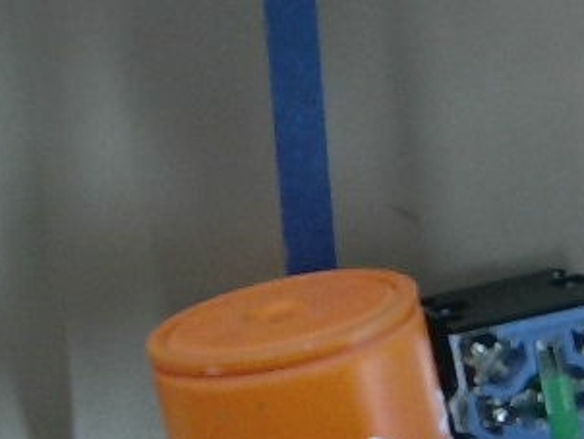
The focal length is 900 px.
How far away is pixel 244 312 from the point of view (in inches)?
6.04

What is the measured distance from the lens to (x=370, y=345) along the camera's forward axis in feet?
0.434

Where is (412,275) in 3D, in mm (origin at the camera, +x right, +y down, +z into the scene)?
(24, 11, 178)

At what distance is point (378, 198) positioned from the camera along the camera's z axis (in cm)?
17.5

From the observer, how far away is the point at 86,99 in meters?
0.165

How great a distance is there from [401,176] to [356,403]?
58 millimetres

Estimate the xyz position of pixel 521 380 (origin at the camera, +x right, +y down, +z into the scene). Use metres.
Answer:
(0.038, 0.027, 0.153)

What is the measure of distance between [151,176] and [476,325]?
0.065 m

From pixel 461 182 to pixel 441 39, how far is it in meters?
0.028

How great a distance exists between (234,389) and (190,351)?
0.011m

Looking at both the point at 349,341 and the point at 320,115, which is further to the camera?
the point at 320,115

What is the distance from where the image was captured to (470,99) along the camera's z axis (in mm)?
176

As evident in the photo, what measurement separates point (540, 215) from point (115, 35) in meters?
0.090

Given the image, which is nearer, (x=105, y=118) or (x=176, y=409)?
(x=176, y=409)

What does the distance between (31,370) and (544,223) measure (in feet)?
0.341

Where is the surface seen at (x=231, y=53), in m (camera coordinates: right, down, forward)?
(-0.011, -0.031, 0.168)

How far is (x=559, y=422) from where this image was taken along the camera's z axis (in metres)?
0.153

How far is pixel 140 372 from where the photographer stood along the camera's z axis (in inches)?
6.80

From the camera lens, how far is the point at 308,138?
6.76 inches

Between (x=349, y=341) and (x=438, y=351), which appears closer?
(x=349, y=341)

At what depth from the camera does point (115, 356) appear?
172 mm
